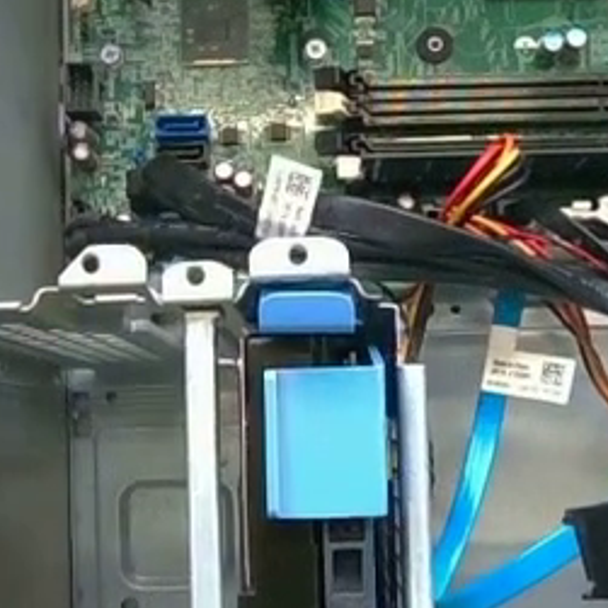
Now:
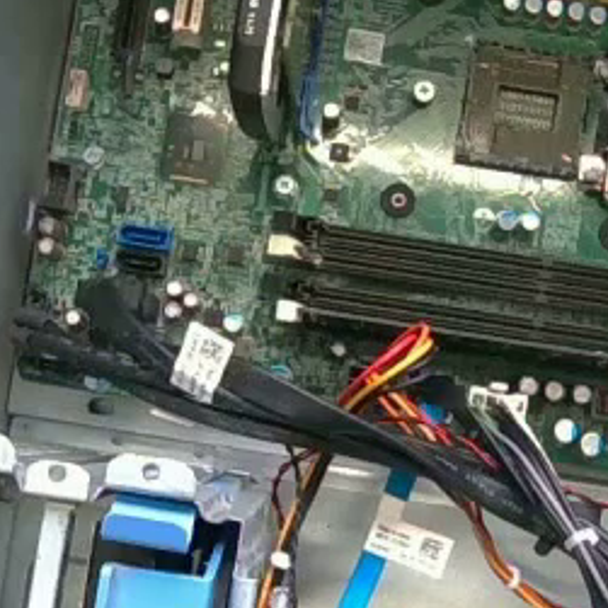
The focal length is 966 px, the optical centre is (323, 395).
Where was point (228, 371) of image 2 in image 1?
[318, 207]
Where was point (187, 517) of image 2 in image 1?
[347, 296]
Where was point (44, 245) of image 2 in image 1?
[79, 151]
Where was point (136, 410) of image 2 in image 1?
hidden
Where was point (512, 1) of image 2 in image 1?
out of view
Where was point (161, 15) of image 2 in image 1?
out of view
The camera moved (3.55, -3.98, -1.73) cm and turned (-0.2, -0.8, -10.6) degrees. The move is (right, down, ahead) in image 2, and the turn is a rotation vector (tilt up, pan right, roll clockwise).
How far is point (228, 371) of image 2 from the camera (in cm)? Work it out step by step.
Same point in image 1: (318, 207)
Lens distortion: small
Without the rotation = (318, 207) rotated by (0.2, 0.8, 10.6) degrees = (366, 207)
Disparity in y = 207 − 371 = -164 px
Pixels from centre = 207 − 395 = -188 px
Depth = (focal length × move down − pixels from centre × move ahead) / disparity = (966 × (-3.98) − (-188) × (-1.73)) / (-164) = (-3844.68 − 325.24) / (-164) = -4169.92 / (-164) = 25.4 cm
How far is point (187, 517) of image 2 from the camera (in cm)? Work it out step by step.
Same point in image 1: (347, 296)
Lens distortion: small
Without the rotation = (347, 296) rotated by (0.2, 0.8, 10.6) degrees = (379, 300)
Disparity in y = 300 − 517 = -217 px
Pixels from centre = 300 − 395 = -95 px
Depth = (focal length × move down − pixels from centre × move ahead) / disparity = (966 × (-3.98) − (-95) × (-1.73)) / (-217) = (-3844.68 − 164.35) / (-217) = -4009.03 / (-217) = 18.5 cm
